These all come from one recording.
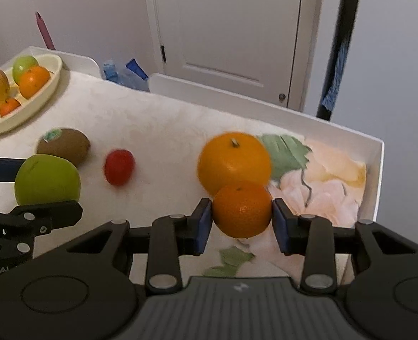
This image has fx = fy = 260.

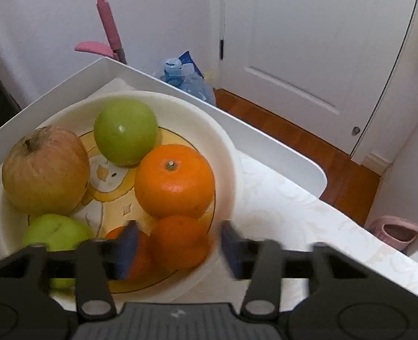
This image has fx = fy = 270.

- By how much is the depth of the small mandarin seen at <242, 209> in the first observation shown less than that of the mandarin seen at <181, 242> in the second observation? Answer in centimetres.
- 3.1 cm.
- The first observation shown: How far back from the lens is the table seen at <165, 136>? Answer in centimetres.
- Roughly 27.8 cm.
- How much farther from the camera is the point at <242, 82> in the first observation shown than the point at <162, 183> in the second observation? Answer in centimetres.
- 112.4 cm.
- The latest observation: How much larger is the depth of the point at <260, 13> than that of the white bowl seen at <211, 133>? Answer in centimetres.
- Roughly 76.9 cm.
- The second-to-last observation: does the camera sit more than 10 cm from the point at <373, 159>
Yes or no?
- Yes.
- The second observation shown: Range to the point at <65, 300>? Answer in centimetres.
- Roughly 13.0 cm.
